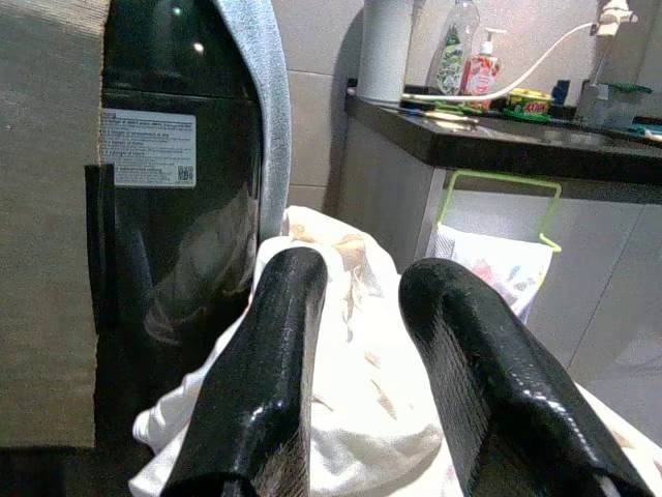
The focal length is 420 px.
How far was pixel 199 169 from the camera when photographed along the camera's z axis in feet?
1.023

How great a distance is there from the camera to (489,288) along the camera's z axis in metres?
0.081

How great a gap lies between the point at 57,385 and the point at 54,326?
2.25 inches

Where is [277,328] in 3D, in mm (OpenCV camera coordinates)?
(-9, 14, 68)

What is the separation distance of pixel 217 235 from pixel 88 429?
0.207 m

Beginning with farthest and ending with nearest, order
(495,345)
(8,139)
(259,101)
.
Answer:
(259,101)
(8,139)
(495,345)

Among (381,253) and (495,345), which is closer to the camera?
(495,345)

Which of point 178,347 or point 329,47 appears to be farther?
point 329,47

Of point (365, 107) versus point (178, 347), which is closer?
point (178, 347)

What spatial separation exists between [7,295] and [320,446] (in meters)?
0.249

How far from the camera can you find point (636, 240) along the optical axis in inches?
27.78

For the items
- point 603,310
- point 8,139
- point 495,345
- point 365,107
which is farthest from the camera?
point 365,107

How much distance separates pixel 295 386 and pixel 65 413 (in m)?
0.386

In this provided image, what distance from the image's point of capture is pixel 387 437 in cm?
23.7

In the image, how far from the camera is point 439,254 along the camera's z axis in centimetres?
59.4

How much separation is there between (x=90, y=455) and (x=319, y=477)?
0.898ft

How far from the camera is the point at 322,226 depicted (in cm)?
41.5

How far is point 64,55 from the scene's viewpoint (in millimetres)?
250

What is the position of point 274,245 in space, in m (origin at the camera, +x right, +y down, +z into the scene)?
(-0.053, 0.002, 0.386)

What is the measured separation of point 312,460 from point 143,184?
218 millimetres

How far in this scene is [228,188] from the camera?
1.084 ft

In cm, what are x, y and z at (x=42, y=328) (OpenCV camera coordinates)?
(-22.1, 6.6, 31.8)

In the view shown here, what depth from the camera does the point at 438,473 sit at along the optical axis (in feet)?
0.806
